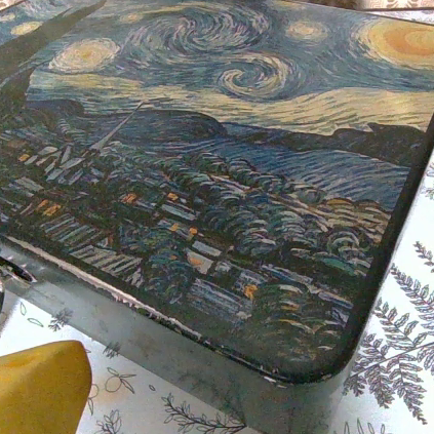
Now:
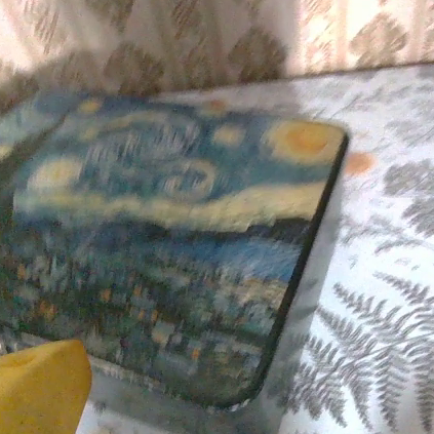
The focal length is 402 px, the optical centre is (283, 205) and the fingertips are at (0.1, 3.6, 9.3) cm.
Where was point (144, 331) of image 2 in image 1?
[176, 251]
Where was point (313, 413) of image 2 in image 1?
[381, 400]
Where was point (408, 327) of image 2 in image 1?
out of view
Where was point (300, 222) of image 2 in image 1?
[408, 132]
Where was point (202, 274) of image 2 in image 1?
[266, 186]
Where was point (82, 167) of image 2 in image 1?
[119, 50]
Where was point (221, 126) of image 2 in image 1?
[298, 20]
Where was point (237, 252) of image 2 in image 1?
[318, 162]
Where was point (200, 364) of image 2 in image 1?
[257, 305]
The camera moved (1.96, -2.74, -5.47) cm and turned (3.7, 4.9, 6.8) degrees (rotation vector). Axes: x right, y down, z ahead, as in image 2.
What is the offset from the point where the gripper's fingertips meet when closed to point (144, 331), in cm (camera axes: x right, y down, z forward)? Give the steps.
Same point in image 1: (176, 251)
Lens distortion: small
With the camera's turn undone = (176, 251) rotated by (-3.7, -4.9, -6.8) degrees = (145, 294)
Disparity in y = 294 − 331 = -37 px
Pixels from centre = 294 − 205 = 89 px
Depth = (focal length × move down − pixels from centre × move ahead) / disparity = (402 × (-2.74) − 89 × (-5.47)) / (-37) = (-1101.48 − (-486.83)) / (-37) = -614.65 / (-37) = 16.6 cm
Right of the camera = (x − centre x) × depth / focal length = (144 − 283) × 16.6 / 402 = -5.7 cm
Down from the camera = (y − centre y) × depth / focal length = (331 − 205) × 16.6 / 402 = 5.2 cm
Offset = (right, down, depth) − fingertips = (-5.7, 5.2, 16.6) − (0.1, 3.6, 9.3) = (-5.8, 1.6, 7.3) cm
Between the fingers? no
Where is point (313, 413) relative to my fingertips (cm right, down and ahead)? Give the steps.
Same point in image 1: (381, 400)
Lens distortion: small
With the camera's turn undone = (381, 400) rotated by (-3.7, -4.9, -6.8) degrees = (372, 418)
Disparity in x = 372 − 313 = 59 px
Pixels from centre = 372 − 283 = 89 px
Depth = (focal length × move right − pixels from centre × move ahead) / disparity = (402 × 1.96 − 89 × (-5.47)) / 59 = (787.92 − (-486.83)) / 59 = 1274.75 / 59 = 21.6 cm
Right of the camera = (x − centre x) × depth / focal length = (313 − 283) × 21.6 / 402 = 1.6 cm
Down from the camera = (y − centre y) × depth / focal length = (413 − 205) × 21.6 / 402 = 11.2 cm
Offset = (right, down, depth) − fingertips = (1.6, 11.2, 21.6) − (0.1, 3.6, 9.3) = (1.5, 7.6, 12.3) cm
Between the fingers? no
